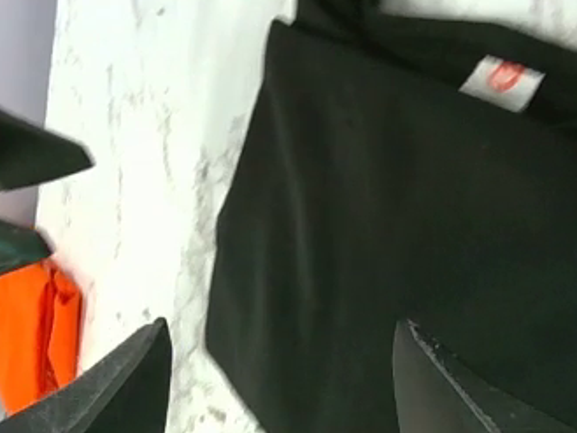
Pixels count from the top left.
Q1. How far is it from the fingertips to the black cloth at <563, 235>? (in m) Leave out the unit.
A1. 0.101

